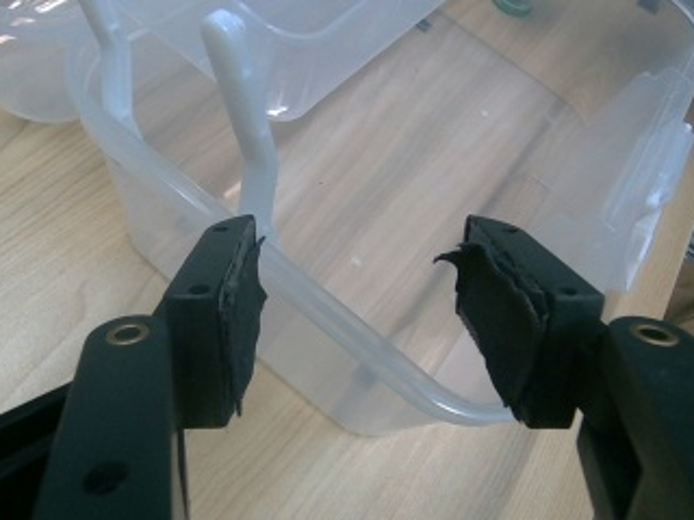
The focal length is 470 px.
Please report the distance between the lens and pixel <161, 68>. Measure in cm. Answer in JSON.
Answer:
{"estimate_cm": 28.1}
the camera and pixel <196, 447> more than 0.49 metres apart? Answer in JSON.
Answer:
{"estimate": false}
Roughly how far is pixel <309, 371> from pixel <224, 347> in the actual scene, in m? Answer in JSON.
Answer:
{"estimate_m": 0.120}
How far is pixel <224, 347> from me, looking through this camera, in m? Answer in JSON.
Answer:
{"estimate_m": 0.079}
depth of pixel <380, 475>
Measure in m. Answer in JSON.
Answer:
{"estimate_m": 0.215}
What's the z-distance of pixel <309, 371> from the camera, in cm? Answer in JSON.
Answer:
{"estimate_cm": 19.5}
